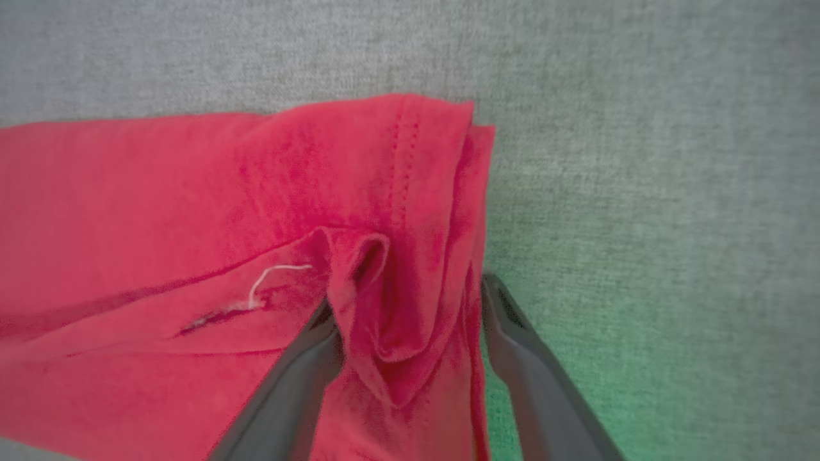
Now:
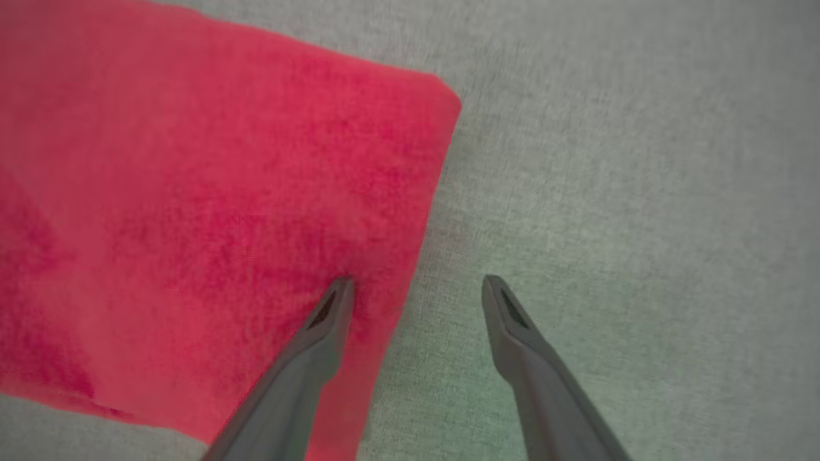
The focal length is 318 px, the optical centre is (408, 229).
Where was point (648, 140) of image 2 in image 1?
[734, 59]
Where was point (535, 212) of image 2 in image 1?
[555, 213]
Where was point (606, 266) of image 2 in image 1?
[686, 274]
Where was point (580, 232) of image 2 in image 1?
[634, 229]
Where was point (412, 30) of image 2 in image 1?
[347, 14]
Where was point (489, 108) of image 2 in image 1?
[464, 84]
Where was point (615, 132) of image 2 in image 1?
[671, 61]
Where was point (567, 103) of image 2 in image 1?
[582, 40]
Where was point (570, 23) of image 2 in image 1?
out of view
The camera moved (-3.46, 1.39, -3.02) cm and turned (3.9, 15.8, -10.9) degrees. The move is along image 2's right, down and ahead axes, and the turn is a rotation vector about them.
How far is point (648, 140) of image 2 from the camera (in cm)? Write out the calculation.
Match in image 1: (734, 59)
Lens distortion: too large to triangulate
Depth: about 12.9 cm
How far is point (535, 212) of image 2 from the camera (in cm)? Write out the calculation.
Match in image 1: (555, 213)
Lens distortion: small
Corrected for the turn = (555, 213) rotated by (-3.9, -15.8, 10.9) degrees = (457, 253)
Disparity in x = 457 - 535 = -78 px
Pixels from centre = 457 - 408 = 49 px
Depth = (focal length * move right - pixels from centre * move ahead) / disparity = (318 * (-3.46) - 49 * (-3.02)) / (-78) = (-1100.28 - (-147.98)) / (-78) = -952.3 / (-78) = 12.2 cm
